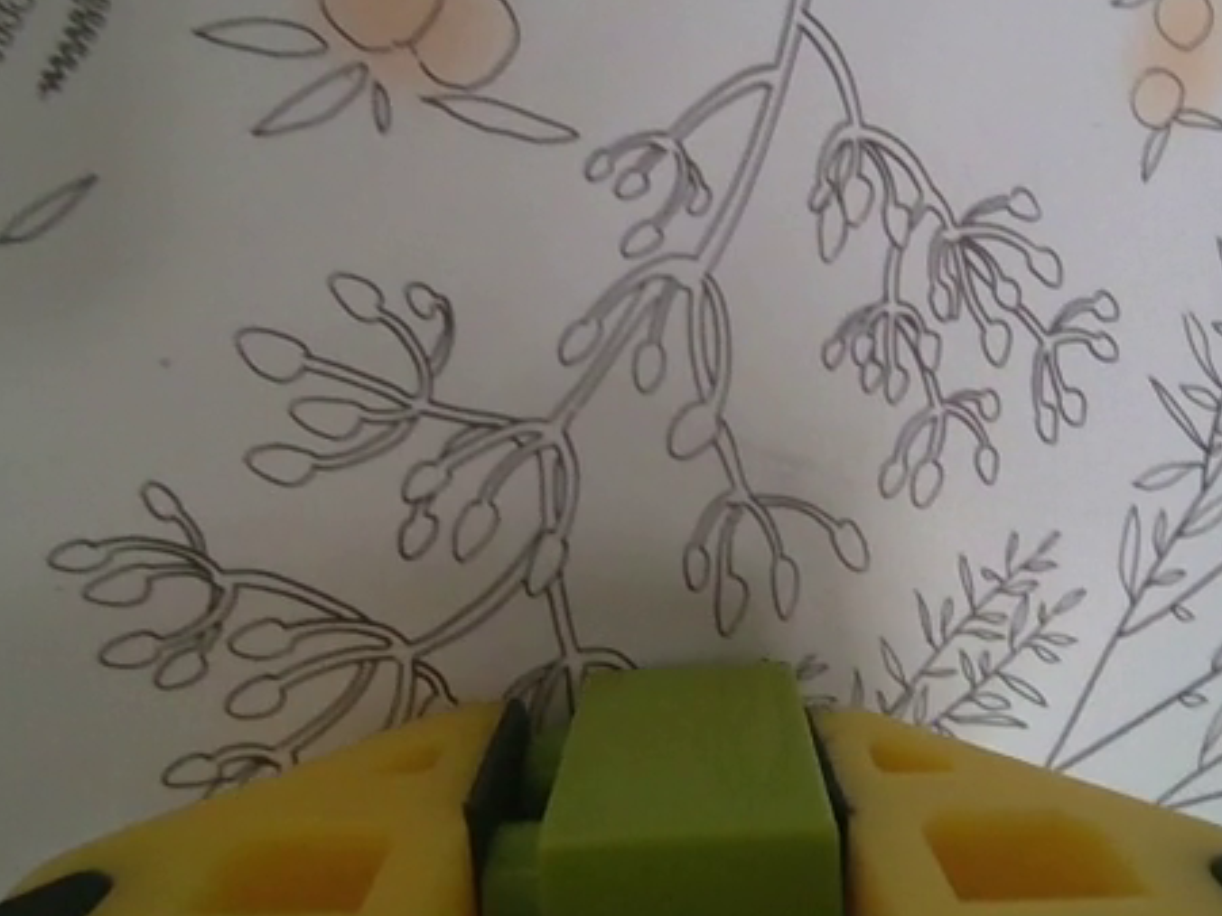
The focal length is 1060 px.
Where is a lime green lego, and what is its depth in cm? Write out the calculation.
Position in the image: (692, 882)
Endpoints: (539, 853), (839, 837)
Span in the image = sqrt((839 - 539)^2 + (853 - 837)^2) = 300 px
Actual span ≈ 2.0 cm
Depth = focal length * actual span / span in the image = 1060 * 2.0 / 300 = 7.1 cm
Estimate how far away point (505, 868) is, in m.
0.074
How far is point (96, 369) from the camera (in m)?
0.088
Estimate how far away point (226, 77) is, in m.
0.089
